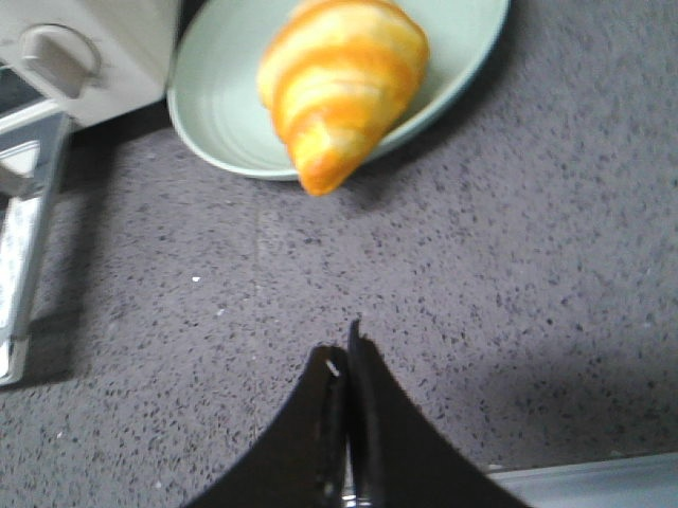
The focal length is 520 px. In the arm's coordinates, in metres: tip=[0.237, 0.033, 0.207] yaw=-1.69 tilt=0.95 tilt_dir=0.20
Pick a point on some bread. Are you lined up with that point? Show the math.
Bread: pixel (341, 85)
Where the gripper would land if it went straight down: (453, 446)
Error right in the picture ≈ -0.015 m
Error up in the picture ≈ 0.133 m
Picture right, in the arm's axes = (cos(yaw), sin(yaw)) = (cos(-1.69), sin(-1.69)) = (-0.119, -0.993)
Picture up, in the arm's axes = (-sin(yaw), cos(yaw)) = (0.993, -0.119)
Move = error right × picture right + error up × picture up = -0.015 × (-0.119, -0.993) + 0.133 × (0.993, -0.119) = (0.134, -0.001) m
Target = tip + move = (0.237, 0.033) + (0.134, -0.001) = (0.371, 0.032) m
Distance to move = √(0.134² + (-0.001)²) = 0.134 m
Lined up (within 0.02 m)? 0.134 ≥ 0.02, so no
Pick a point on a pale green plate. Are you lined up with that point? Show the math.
Pale green plate: pixel (216, 101)
Where the gripper would land if it went straight down: (453, 446)
Error right in the picture ≈ -0.115 m
Error up in the picture ≈ 0.204 m
Picture right, in the arm's axes = (cos(yaw), sin(yaw)) = (cos(-1.69), sin(-1.69)) = (-0.119, -0.993)
Picture up, in the arm's axes = (-sin(yaw), cos(yaw)) = (0.993, -0.119)
Move = error right × picture right + error up × picture up = -0.115 × (-0.119, -0.993) + 0.204 × (0.993, -0.119) = (0.216, 0.090) m
Target = tip + move = (0.237, 0.033) + (0.216, 0.090) = (0.453, 0.123) m
Distance to move = √(0.216² + 0.090²) = 0.234 m
Lined up (within 0.02 m)? 0.234 ≥ 0.02, so no
